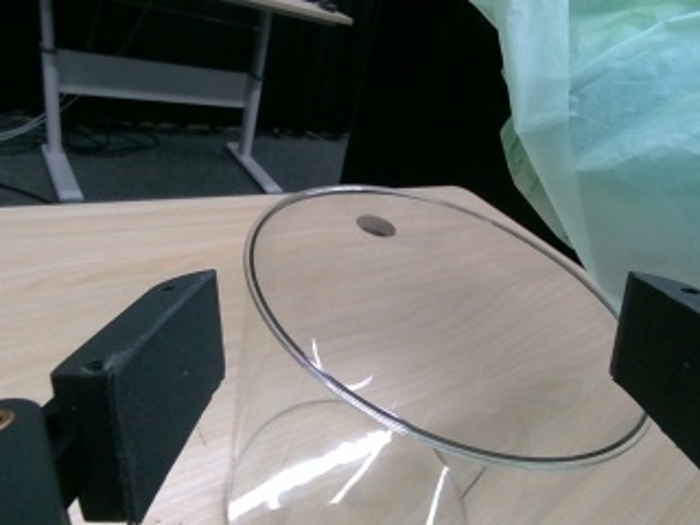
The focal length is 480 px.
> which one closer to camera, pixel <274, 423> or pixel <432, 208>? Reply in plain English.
I'd say pixel <274, 423>.
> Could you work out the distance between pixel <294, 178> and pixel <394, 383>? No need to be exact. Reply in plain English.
About 208 cm, straight-line.
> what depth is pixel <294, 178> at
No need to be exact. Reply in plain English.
Roughly 224 cm from the viewpoint.
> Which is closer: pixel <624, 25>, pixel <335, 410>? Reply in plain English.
Pixel <335, 410> is the nearer one.
